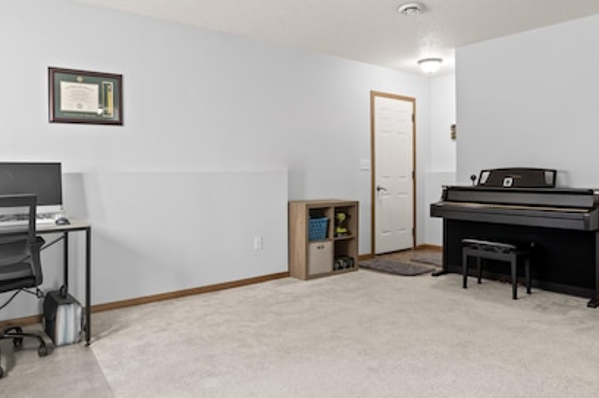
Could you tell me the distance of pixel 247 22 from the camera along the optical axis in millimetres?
4254

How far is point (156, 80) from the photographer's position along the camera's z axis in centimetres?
407

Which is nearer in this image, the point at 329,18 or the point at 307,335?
the point at 307,335

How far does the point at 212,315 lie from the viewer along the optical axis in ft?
12.1

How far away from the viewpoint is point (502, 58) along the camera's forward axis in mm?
5030

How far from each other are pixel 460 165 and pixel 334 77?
1779 mm

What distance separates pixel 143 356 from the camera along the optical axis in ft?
9.31

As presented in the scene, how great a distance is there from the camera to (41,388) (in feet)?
7.85

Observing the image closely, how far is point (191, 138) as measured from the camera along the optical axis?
170 inches

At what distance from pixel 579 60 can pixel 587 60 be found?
7cm

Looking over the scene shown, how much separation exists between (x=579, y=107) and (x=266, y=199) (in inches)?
120

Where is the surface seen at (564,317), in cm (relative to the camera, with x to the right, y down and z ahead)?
(198, 89, 374)

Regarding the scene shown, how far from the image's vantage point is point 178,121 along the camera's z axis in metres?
4.23

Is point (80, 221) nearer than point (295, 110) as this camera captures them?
Yes

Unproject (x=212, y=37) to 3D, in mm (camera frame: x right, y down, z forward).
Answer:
(-854, -1568, 4446)

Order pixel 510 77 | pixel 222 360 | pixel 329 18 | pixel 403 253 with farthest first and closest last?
pixel 403 253, pixel 510 77, pixel 329 18, pixel 222 360

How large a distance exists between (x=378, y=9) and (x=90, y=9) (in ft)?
7.86

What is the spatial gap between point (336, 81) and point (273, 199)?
1775 mm

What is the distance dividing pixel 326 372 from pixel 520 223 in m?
2.52

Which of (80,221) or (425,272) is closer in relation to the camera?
(80,221)

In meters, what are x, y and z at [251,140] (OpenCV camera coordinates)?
(-0.51, -0.61, 4.82)

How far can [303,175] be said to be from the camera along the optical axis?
537cm

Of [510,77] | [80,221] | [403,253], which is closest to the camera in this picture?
[80,221]
